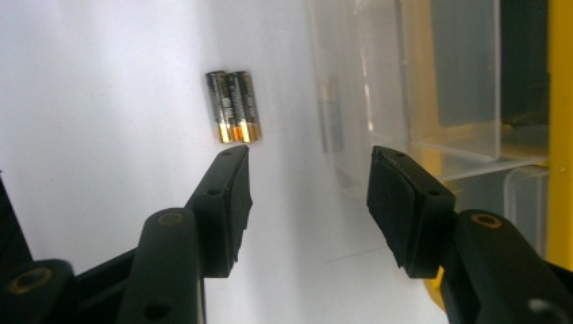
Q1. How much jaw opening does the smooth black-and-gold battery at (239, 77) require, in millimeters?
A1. 15 millimeters

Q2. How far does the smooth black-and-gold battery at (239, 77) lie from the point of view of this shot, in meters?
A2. 0.198 meters

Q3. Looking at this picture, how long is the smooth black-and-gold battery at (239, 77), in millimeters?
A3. 48 millimeters

